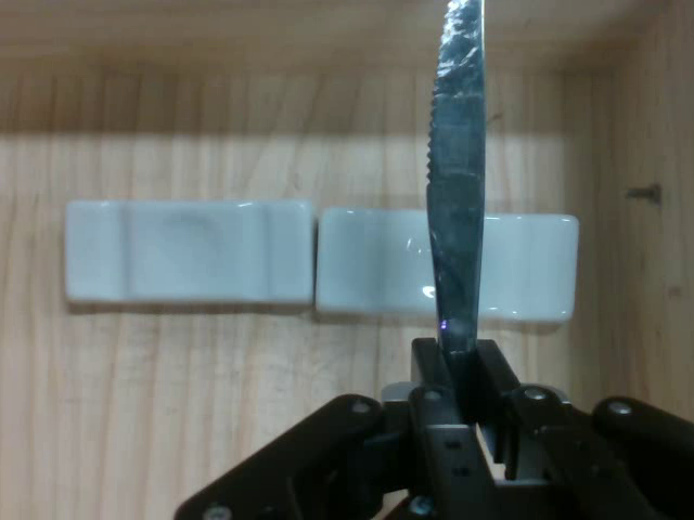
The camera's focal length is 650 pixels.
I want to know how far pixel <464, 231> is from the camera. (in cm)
Around 17.1 cm
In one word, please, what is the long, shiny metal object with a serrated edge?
Knife
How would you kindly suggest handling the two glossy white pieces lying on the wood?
Please lift them gently with a steady grip, as their smooth, glossy surfaces may be slippery.
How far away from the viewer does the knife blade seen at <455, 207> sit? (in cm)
Around 17.0 cm
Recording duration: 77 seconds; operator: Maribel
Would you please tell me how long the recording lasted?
The recording lasted 77 seconds.
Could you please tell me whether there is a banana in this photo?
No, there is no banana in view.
